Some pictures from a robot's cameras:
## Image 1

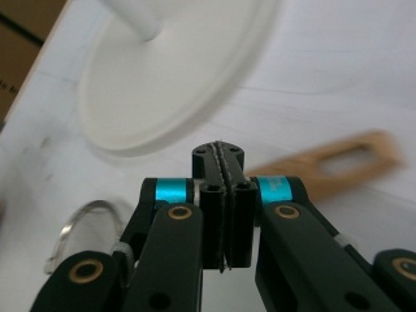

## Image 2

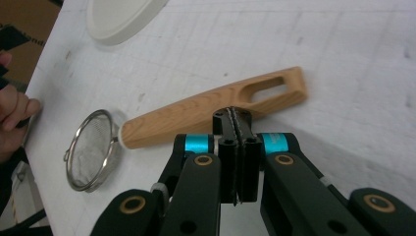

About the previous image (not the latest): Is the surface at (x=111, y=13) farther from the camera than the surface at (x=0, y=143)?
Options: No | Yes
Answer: No
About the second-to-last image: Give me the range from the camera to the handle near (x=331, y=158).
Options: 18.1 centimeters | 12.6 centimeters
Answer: 12.6 centimeters
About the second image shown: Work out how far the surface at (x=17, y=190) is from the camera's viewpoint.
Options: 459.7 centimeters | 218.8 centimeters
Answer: 218.8 centimeters
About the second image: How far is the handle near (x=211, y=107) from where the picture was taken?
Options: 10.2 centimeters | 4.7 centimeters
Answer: 10.2 centimeters
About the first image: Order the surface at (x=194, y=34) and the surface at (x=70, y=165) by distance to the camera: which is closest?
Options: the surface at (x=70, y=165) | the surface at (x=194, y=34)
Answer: the surface at (x=194, y=34)
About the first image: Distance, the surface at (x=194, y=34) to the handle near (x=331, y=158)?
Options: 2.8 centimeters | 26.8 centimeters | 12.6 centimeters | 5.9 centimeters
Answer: 12.6 centimeters
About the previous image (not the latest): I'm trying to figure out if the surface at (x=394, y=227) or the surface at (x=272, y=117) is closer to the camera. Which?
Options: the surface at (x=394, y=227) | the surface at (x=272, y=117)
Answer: the surface at (x=394, y=227)
